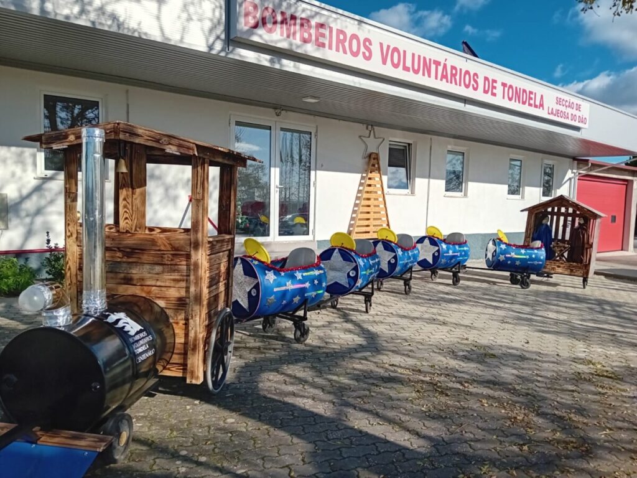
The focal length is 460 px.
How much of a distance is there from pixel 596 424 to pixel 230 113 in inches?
294

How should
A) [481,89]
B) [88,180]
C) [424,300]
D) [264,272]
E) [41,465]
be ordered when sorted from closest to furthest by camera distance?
1. [41,465]
2. [88,180]
3. [264,272]
4. [424,300]
5. [481,89]

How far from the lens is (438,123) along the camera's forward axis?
10.9 metres

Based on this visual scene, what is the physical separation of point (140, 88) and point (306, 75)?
112 inches

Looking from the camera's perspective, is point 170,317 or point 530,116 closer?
point 170,317

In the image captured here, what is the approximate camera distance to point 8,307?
607 centimetres

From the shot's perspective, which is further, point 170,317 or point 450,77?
point 450,77

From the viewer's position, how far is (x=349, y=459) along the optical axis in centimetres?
296

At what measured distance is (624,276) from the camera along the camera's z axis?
11.6 m

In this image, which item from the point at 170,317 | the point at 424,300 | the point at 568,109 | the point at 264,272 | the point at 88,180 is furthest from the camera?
the point at 568,109

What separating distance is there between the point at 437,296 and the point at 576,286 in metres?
3.95

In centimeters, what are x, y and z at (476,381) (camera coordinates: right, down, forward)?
(149, 135, 434)

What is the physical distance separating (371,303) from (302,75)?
145 inches

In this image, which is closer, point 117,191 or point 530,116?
point 117,191

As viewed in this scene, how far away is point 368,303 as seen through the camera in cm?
690

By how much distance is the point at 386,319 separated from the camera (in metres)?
6.57

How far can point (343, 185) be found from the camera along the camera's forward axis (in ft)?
35.0

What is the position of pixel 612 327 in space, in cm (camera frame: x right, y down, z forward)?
(428, 129, 667)

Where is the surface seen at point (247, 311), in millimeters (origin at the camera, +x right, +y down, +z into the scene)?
(-737, 749, 4738)

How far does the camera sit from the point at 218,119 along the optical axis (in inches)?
337

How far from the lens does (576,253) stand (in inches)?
399

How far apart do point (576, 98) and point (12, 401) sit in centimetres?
1361

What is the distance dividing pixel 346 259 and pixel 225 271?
261 cm
